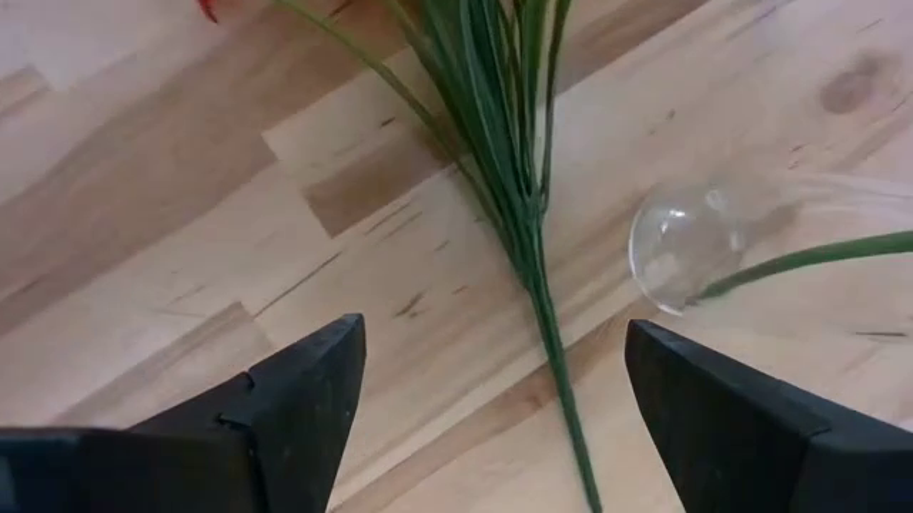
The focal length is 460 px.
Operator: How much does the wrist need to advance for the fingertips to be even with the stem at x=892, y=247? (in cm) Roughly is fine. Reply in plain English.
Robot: To be level with the stem at x=892, y=247, the gripper must still advance 11 centimetres.
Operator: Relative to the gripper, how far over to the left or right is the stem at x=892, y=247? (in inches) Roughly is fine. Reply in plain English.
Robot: The left-right offset of the stem at x=892, y=247 with respect to the end effector is 8 inches to the right.
